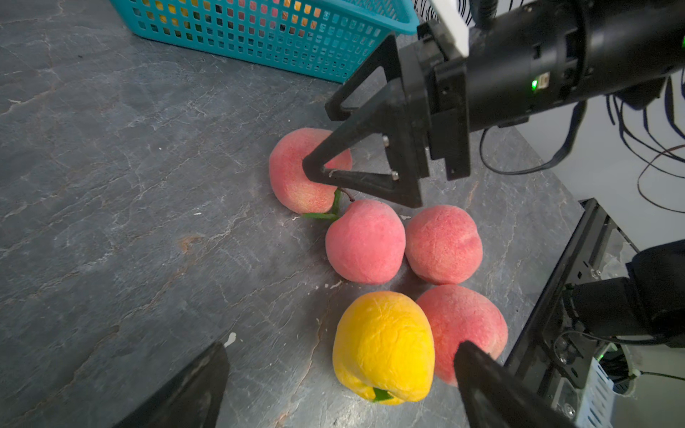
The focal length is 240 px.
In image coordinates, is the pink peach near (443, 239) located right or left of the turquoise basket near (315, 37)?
right
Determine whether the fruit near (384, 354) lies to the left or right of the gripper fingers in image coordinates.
right
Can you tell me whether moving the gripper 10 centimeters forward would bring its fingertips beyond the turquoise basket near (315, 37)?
no
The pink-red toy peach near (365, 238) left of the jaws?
no
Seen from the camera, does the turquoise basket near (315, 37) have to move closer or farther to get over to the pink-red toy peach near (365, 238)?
closer
